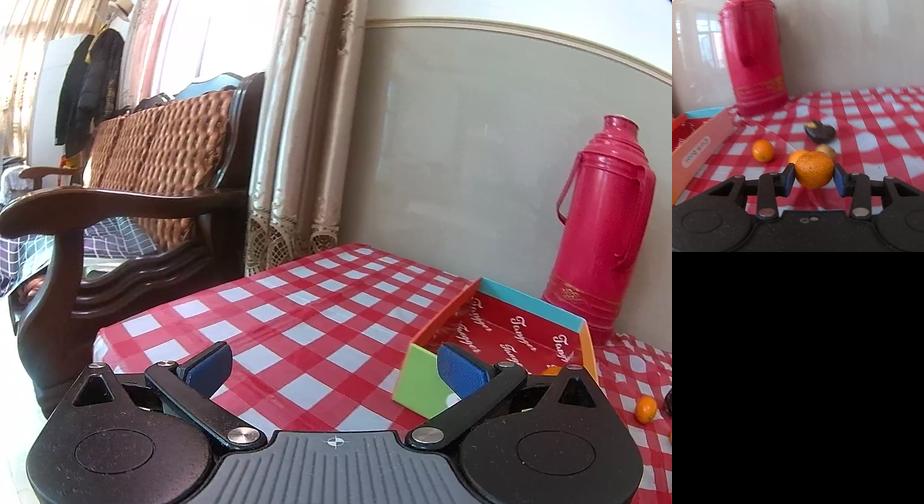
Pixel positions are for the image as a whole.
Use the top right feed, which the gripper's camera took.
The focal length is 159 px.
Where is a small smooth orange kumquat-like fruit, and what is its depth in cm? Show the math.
Position in the image: (763, 150)
Edge pixels: (763, 139), (763, 162)
Apparent span = 162 − 139 = 23 px
Real span ≈ 3.3 cm
Distance = focal length × real span ÷ apparent span = 159 × 3.3 ÷ 23 = 22.8 cm
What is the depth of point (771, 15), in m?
0.300
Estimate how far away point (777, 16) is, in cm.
38.1
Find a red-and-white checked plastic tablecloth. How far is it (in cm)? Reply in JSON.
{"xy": [903, 133], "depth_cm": 23.8}
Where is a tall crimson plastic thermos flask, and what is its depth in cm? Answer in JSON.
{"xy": [753, 55], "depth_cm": 30.3}
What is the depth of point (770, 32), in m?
0.314
